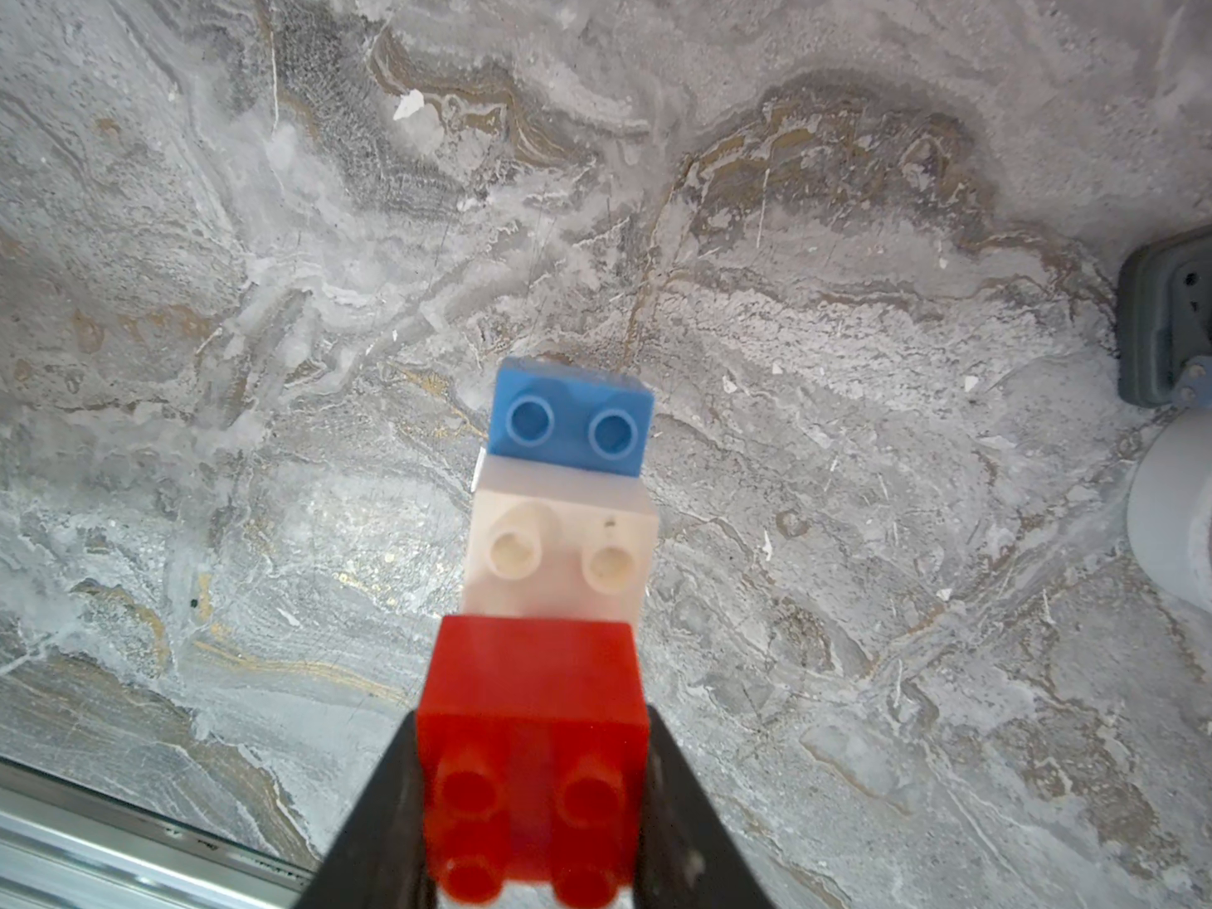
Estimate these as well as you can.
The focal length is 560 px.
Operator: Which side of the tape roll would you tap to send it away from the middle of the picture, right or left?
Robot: Left
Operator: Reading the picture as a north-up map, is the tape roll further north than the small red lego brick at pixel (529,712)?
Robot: Yes
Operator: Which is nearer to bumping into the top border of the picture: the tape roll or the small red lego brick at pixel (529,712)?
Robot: The tape roll
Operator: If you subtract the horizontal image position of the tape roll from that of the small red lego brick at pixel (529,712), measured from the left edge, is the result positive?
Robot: No
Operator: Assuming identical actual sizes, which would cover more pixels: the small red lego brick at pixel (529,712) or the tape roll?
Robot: The small red lego brick
